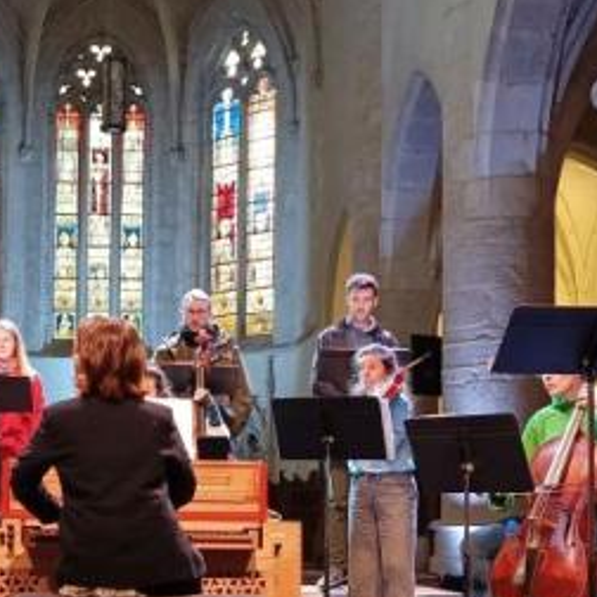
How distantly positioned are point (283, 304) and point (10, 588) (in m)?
19.6

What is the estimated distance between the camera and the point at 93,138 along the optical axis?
27.3 meters

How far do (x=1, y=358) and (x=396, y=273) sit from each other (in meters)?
10.8

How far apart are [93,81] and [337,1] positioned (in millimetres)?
7150

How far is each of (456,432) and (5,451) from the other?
8.21ft

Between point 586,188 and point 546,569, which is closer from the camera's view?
point 546,569

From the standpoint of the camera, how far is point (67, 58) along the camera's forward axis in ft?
90.2

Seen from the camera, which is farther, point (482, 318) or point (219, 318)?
point (219, 318)

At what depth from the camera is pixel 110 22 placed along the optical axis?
27592 millimetres

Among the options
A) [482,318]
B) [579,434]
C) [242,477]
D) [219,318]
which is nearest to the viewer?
[242,477]

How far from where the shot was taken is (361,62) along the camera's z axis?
1937 cm

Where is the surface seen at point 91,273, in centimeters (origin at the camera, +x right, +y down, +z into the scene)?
(-404, -50, 2669)

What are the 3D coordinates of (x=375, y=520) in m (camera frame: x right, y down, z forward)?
(0.41, 1.16, 7.23)

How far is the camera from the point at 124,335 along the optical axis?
4.68 metres

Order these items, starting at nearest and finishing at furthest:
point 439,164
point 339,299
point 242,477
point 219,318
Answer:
point 242,477 → point 439,164 → point 339,299 → point 219,318

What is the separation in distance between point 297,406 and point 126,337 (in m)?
1.75

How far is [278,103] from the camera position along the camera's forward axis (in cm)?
2582

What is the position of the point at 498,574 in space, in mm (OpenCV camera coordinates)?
(885, 1223, 6117)

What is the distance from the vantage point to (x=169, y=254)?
26.8 meters

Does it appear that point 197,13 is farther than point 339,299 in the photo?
Yes

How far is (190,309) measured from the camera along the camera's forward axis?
24.6 ft

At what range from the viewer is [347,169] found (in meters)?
20.4

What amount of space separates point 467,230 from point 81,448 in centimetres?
982
